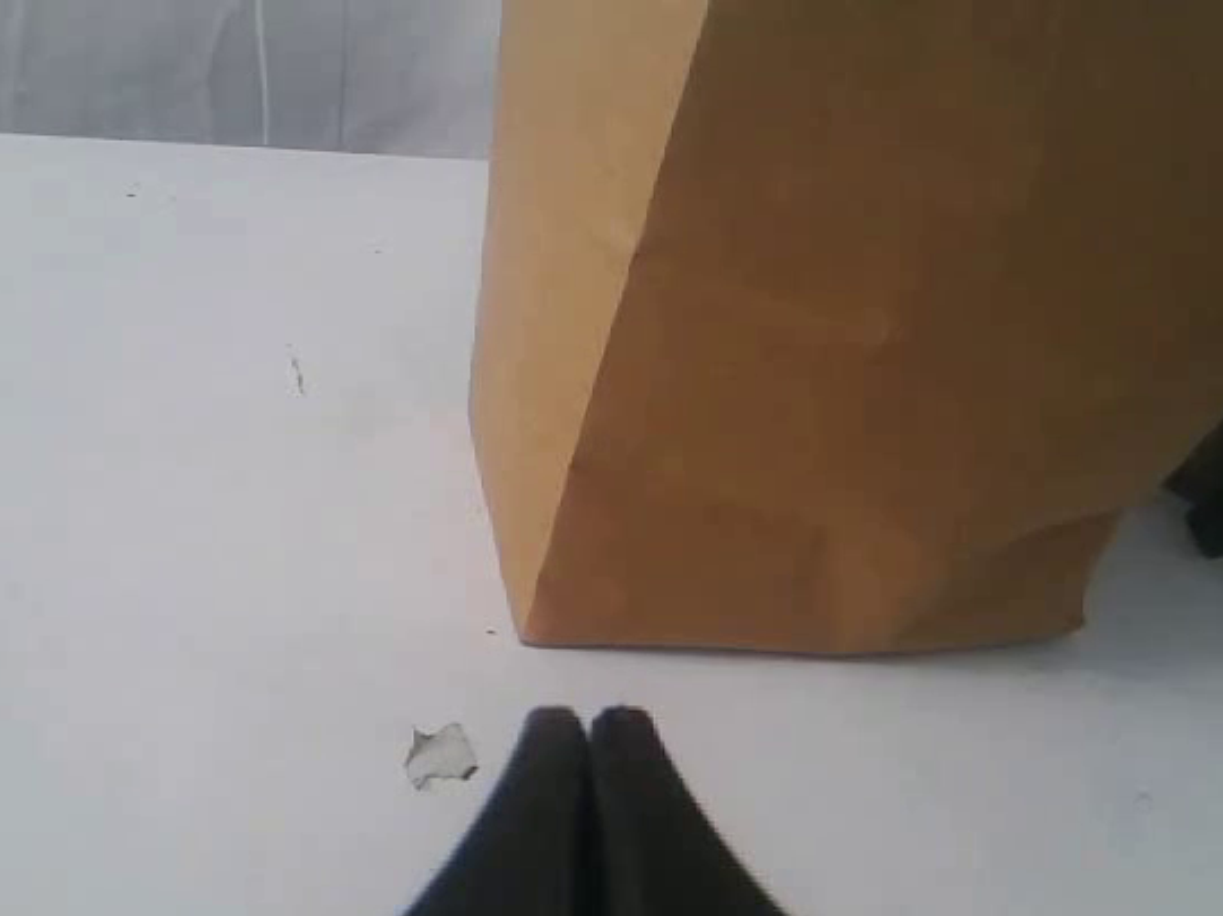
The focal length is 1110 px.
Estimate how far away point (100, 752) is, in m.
0.29
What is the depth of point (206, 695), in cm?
31.4
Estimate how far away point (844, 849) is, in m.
0.31
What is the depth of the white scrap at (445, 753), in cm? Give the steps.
True span ~ 2.0 cm
Endpoints: (405, 763), (473, 747)
Span in pixels = sqrt((473 - 405)**2 + (763 - 747)**2) = 70 px
Depth = focal length * true span / span in pixels = 1110 * 2.0 / 70 = 31.7 cm
